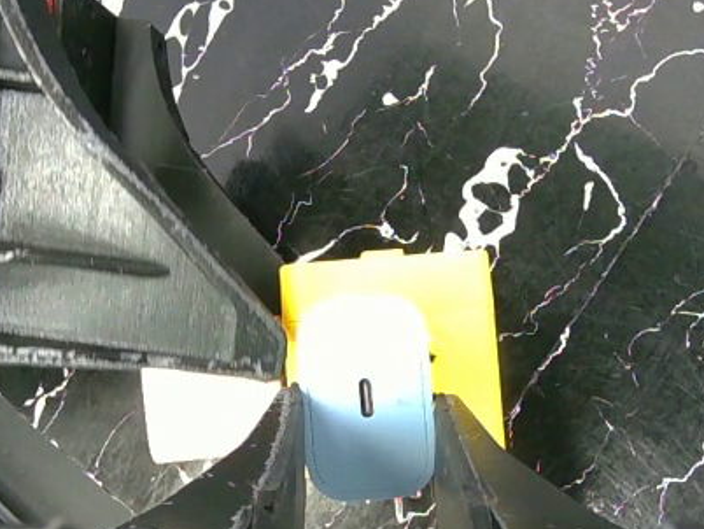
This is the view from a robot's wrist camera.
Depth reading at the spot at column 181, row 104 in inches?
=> 12.5 inches
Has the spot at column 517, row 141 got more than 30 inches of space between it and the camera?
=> no
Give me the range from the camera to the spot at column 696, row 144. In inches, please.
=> 9.9 inches
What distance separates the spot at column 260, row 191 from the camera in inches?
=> 11.5 inches
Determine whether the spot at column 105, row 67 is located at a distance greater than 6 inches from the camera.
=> yes
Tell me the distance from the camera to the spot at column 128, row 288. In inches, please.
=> 6.4 inches
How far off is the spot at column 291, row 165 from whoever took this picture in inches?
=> 11.5 inches
